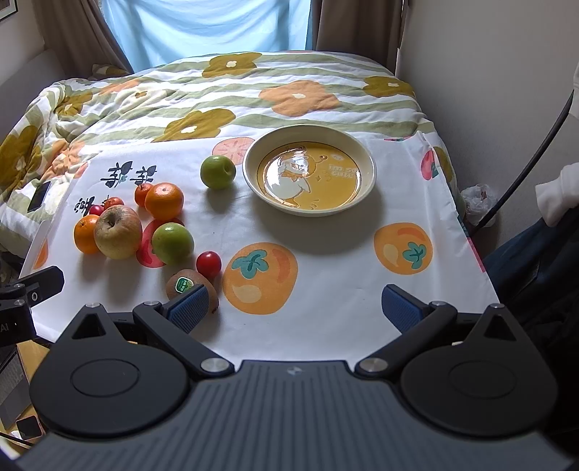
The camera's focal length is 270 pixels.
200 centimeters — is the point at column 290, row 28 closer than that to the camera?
yes
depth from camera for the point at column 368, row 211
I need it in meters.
0.384 meters
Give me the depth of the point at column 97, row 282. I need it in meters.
0.306 meters
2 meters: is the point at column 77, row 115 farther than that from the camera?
no
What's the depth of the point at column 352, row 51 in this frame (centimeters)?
132.7 centimeters
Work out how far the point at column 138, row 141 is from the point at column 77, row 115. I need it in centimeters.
52.1 centimeters
